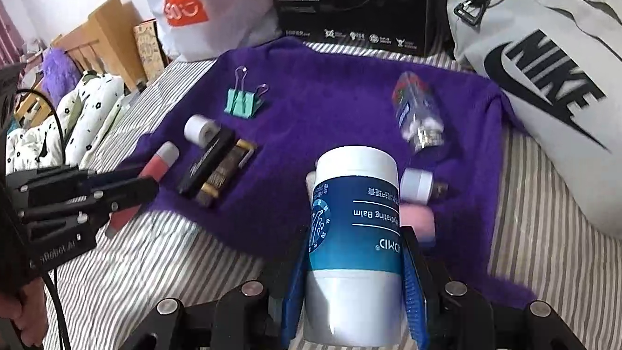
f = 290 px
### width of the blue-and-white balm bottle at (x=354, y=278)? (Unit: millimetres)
about 33 millimetres

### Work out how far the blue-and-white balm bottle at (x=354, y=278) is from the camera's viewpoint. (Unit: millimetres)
about 86 millimetres

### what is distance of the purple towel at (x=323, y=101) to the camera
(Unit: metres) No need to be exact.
about 0.29 metres

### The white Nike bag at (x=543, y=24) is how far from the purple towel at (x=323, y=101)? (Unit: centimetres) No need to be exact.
about 23 centimetres

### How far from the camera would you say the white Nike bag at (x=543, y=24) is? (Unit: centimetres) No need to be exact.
about 18 centimetres

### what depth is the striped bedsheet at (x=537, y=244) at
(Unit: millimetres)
about 185 millimetres

